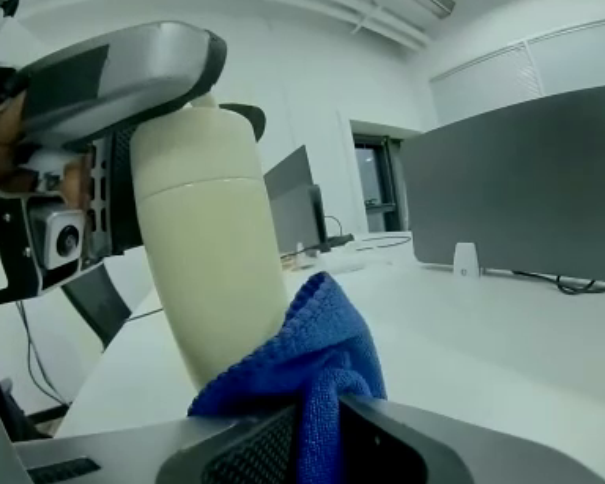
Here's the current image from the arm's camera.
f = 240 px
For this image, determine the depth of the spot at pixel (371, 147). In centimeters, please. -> 273.1
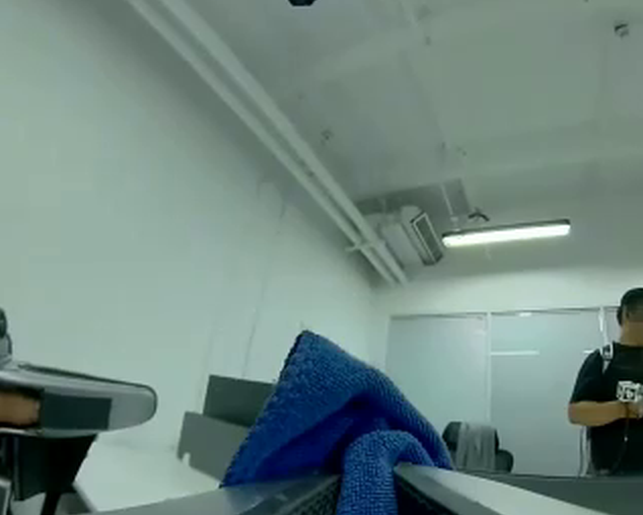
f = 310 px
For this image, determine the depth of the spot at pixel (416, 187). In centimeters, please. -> 334.9
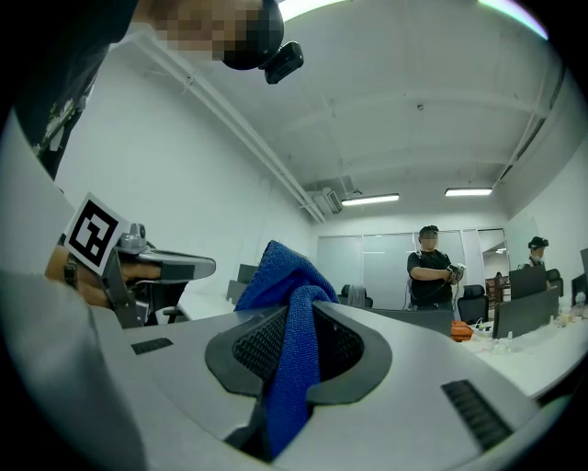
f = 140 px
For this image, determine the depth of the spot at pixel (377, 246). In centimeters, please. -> 290.4
